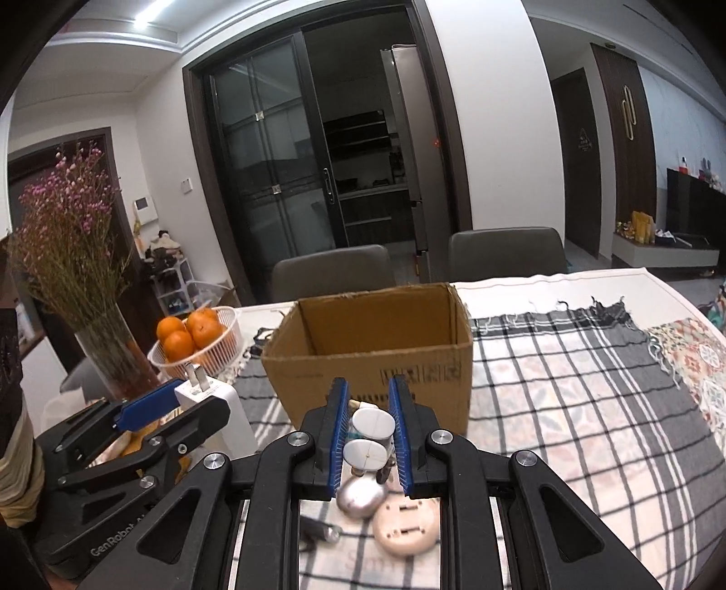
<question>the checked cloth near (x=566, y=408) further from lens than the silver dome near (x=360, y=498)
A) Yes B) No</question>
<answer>A</answer>
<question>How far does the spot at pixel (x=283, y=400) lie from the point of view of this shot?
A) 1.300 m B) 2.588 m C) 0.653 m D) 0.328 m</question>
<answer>D</answer>
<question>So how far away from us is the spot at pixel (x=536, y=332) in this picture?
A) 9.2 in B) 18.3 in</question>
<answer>B</answer>
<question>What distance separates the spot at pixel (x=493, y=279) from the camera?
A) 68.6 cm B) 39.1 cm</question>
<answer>A</answer>
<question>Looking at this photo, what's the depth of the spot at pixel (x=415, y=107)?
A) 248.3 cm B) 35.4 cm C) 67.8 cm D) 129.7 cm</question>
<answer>D</answer>
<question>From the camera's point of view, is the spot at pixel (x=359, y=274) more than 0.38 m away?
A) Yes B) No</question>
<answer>A</answer>
